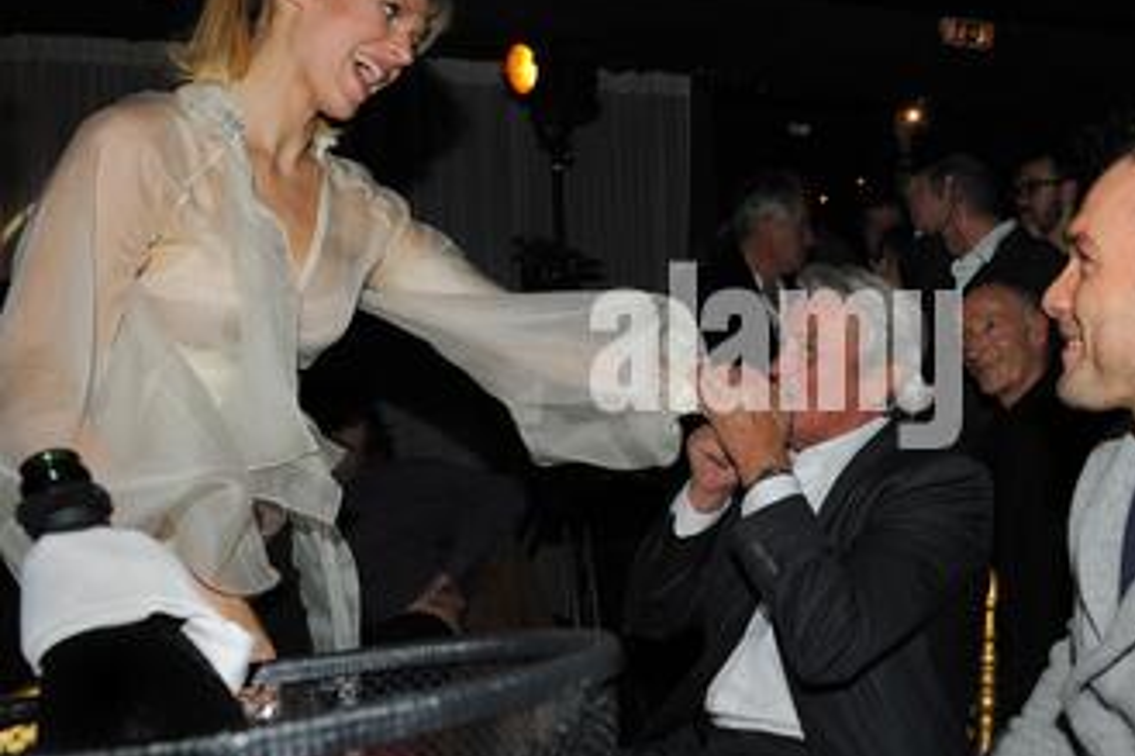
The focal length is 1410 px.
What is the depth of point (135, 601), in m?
0.761
